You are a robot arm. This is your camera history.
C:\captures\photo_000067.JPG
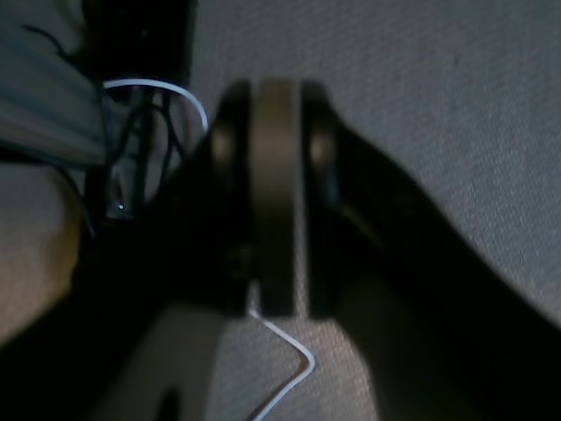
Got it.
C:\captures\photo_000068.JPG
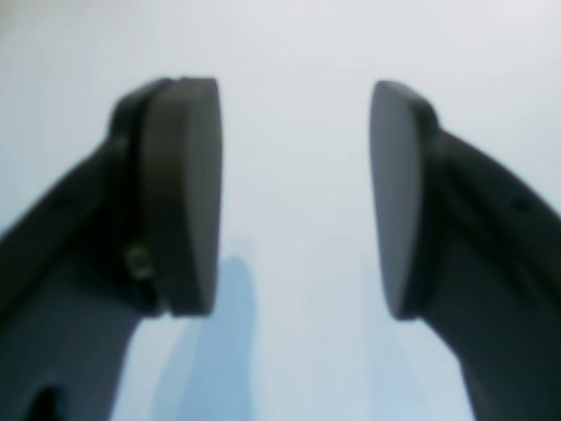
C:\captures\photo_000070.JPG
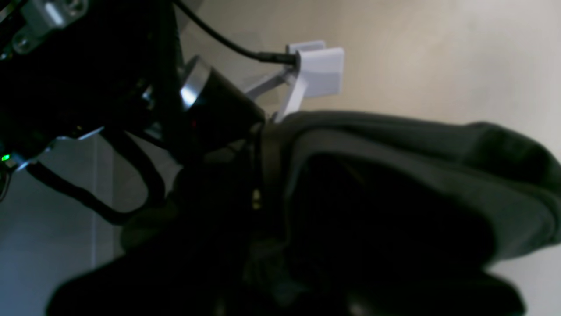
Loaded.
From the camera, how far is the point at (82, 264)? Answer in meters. About 1.073 metres
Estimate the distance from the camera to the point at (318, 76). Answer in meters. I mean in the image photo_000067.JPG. About 0.751 metres
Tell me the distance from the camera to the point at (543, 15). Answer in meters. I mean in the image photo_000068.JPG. About 0.216 metres
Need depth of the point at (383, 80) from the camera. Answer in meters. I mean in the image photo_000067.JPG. About 0.755 metres
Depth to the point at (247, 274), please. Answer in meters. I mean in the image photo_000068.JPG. About 0.198 metres
